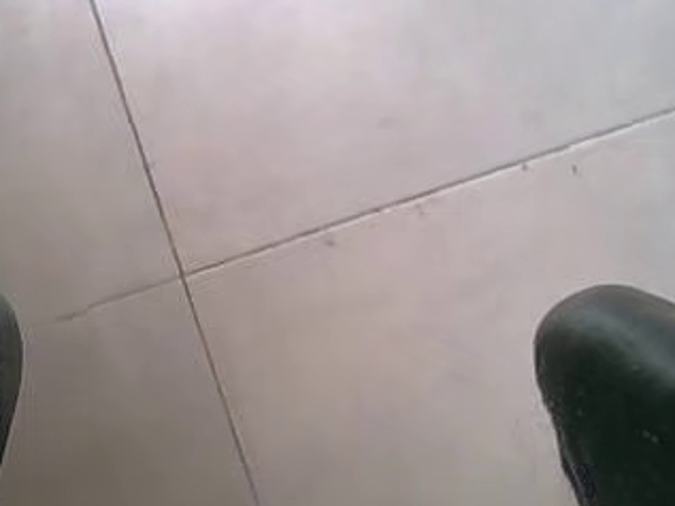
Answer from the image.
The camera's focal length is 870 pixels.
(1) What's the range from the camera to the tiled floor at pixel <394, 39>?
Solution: About 629 mm.
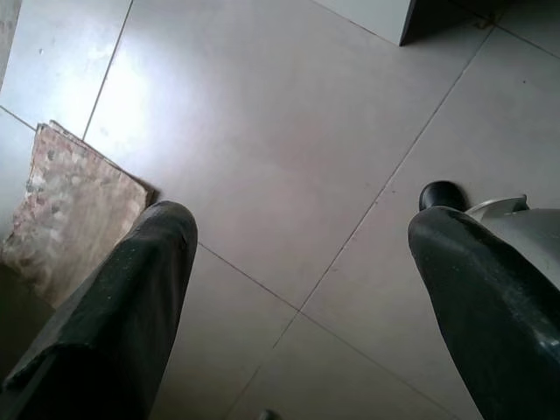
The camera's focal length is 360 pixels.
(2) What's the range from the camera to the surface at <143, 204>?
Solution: About 722 mm.
